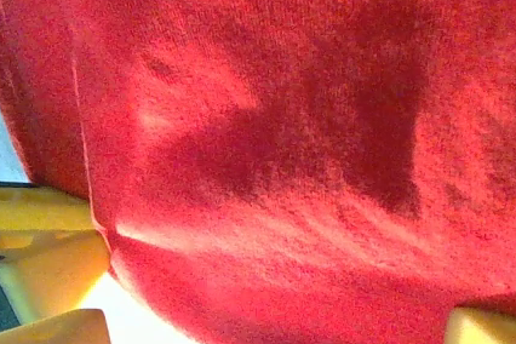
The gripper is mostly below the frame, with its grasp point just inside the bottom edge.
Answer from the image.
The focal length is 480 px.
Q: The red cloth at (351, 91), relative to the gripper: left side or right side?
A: right
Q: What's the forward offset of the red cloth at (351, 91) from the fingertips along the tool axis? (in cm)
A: 1.1
